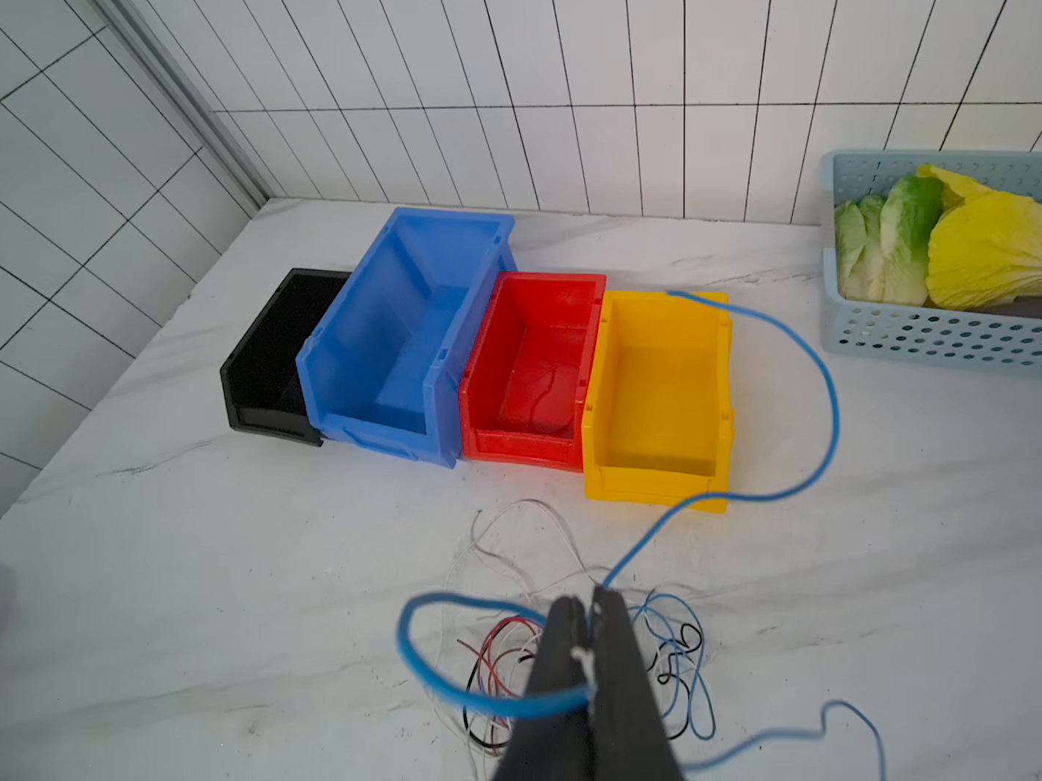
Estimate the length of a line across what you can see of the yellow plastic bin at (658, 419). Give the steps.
True size ≈ 18.0 cm
Edge pixels: (652, 503), (668, 295)
Size in pixels = √((668 - 652)² + (503 - 295)²) = 209 px
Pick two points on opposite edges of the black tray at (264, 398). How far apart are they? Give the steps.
True size ≈ 18.5 cm
Edge pixels: (266, 435), (293, 269)
Size in pixels = √((293 - 266)² + (435 - 269)²) = 168 px
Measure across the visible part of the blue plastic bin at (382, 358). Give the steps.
True size ≈ 24.9 cm
Edge pixels: (365, 448), (437, 211)
Size in pixels = √((437 - 365)² + (448 - 211)²) = 248 px
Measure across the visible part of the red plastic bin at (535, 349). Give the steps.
True size ≈ 18.2 cm
Edge pixels: (516, 462), (540, 273)
Size in pixels = √((540 - 516)² + (462 - 273)²) = 191 px
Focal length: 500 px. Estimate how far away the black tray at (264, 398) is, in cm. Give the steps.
Depth = focal length · true size / size in pixels = 500 · 18.5 / 168 = 55.1 cm
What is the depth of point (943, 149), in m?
0.509
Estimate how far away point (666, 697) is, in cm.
36.8
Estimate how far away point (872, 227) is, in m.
0.501
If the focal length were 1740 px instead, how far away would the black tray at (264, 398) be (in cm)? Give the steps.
Depth = focal length · true size / size in pixels = 1740 · 18.5 / 168 = 191.6 cm
